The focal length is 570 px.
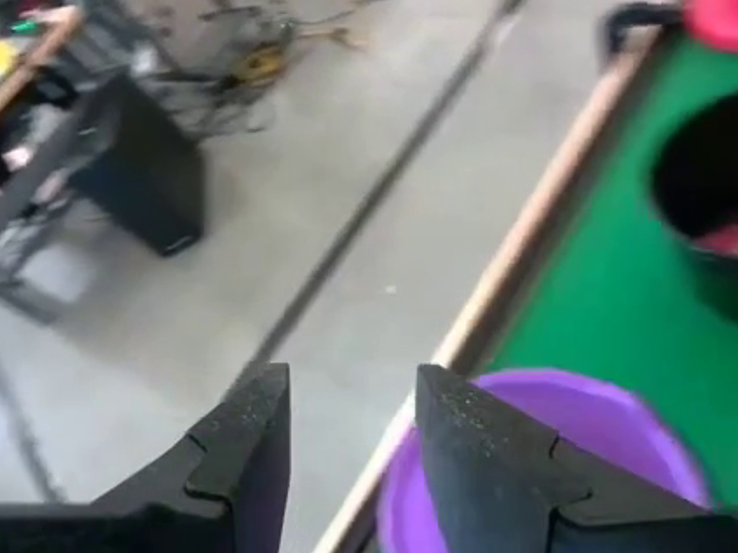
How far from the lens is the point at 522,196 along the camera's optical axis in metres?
1.707

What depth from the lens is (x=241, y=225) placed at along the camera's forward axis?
91.85 inches

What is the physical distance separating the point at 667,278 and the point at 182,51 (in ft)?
11.501

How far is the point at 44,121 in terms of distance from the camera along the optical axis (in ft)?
8.058

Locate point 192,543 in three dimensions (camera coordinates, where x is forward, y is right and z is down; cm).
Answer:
(4.1, -1.3, 2.0)

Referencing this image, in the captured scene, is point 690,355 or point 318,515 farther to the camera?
point 318,515

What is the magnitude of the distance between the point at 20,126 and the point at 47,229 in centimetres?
50.0

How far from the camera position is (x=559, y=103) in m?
1.850

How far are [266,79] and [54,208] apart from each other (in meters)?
1.248

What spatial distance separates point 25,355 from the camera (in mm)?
2629

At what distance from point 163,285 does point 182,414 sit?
70.2 centimetres

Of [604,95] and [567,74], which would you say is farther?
[567,74]

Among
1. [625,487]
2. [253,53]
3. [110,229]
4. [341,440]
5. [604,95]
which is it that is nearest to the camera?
[625,487]

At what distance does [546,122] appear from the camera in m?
1.826

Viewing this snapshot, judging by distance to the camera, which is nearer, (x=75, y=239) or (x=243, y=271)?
(x=243, y=271)

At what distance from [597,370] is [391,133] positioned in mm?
1819

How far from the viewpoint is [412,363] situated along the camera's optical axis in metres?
1.563

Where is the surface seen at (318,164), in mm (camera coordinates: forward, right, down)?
(2299, -213, -452)

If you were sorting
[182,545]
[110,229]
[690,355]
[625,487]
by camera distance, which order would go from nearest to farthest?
[182,545] < [625,487] < [690,355] < [110,229]

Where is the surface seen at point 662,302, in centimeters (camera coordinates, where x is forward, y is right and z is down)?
(48.2, 23.3, 2.2)

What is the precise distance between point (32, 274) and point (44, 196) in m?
0.711

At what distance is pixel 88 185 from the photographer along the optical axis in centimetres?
206.0

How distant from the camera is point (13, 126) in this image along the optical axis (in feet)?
7.815
